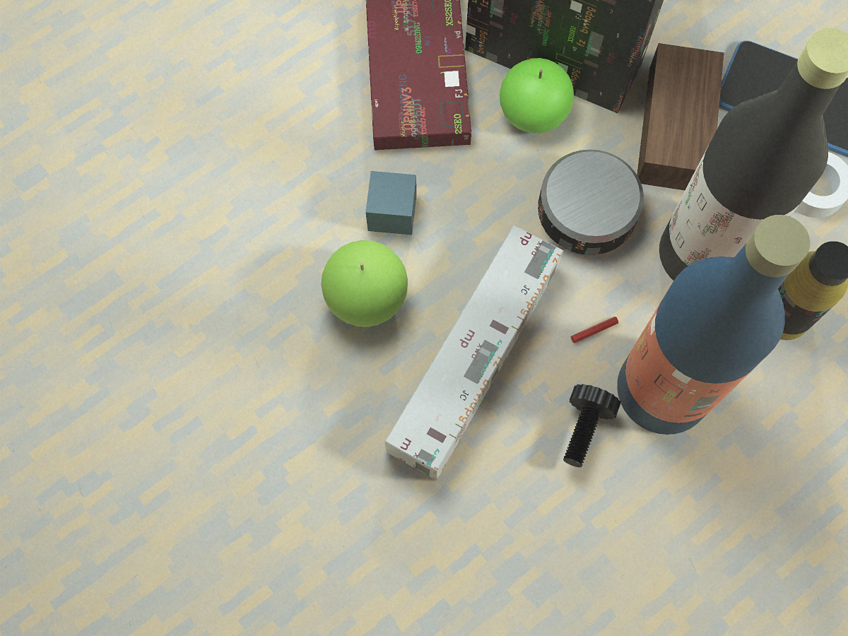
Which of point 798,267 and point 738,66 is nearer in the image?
point 798,267

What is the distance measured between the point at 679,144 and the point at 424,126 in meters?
0.215

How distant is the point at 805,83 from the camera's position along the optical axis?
2.065ft

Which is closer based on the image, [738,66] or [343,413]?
[343,413]

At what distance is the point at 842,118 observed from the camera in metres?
0.930

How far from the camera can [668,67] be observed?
913mm

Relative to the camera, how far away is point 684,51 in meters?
0.918

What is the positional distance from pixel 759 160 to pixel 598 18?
210 mm

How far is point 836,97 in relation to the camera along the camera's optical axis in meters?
0.937

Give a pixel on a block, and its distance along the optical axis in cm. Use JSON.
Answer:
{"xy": [391, 203], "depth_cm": 87.2}

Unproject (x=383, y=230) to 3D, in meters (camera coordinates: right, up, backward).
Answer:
(-0.034, 0.074, -0.901)

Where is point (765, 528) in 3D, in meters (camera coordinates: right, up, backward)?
(0.264, -0.162, -0.822)

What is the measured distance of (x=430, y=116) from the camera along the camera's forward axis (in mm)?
916

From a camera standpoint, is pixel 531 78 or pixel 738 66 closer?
pixel 531 78

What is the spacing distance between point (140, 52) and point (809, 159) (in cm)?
59.1

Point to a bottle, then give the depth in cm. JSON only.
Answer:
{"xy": [814, 287], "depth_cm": 78.4}

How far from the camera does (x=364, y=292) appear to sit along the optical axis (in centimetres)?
82.2

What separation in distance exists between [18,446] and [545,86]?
517 millimetres

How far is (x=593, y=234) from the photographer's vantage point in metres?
0.865
